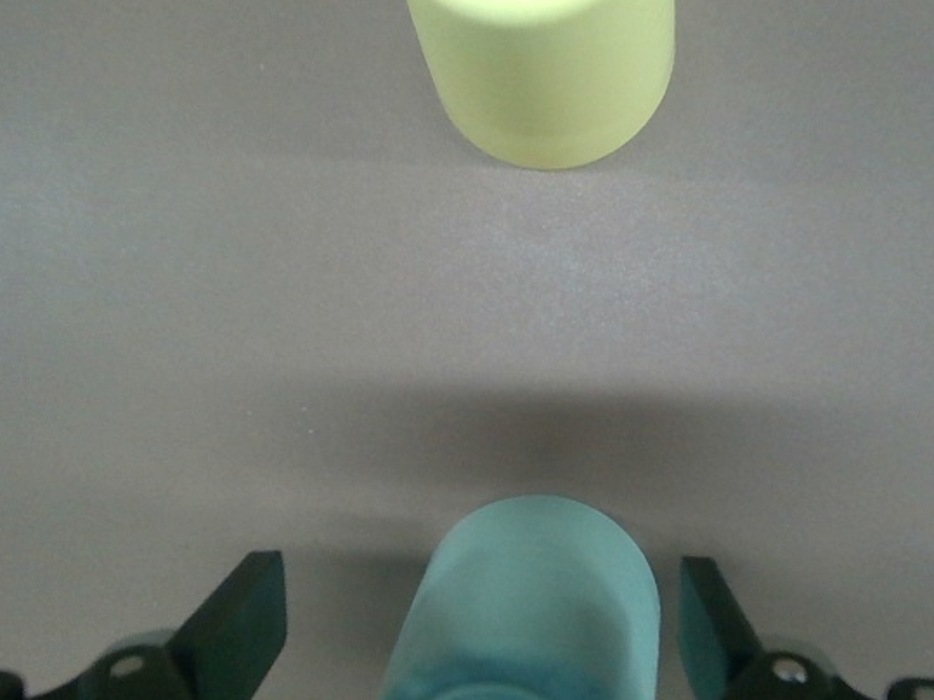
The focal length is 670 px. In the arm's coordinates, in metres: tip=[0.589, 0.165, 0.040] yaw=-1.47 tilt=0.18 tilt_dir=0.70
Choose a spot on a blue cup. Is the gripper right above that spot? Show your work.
Blue cup: pixel (531, 631)
Spot straight below the gripper: (488, 574)
Gap right in the picture ~ 0.013 m
Gap up in the picture ~ -0.002 m
Picture right, in the arm's axes = (cos(yaw), sin(yaw)) = (cos(-1.47), sin(-1.47)) = (0.101, -0.995)
Picture up, in the arm's axes = (-sin(yaw), cos(yaw)) = (0.995, 0.101)
Move = gap right * picture right + gap up * picture up = 0.013 * (0.101, -0.995) + (-0.002) * (0.995, 0.101) = (-0.001, -0.013) m
New position = tip + move = (0.589, 0.165) + (-0.001, -0.013) = (0.588, 0.152) m
Length of the move = sqrt((-0.001)**2 + (-0.013)**2) = 0.013 m
Lined up (within 0.02 m)? 0.013 < 0.02, so yes
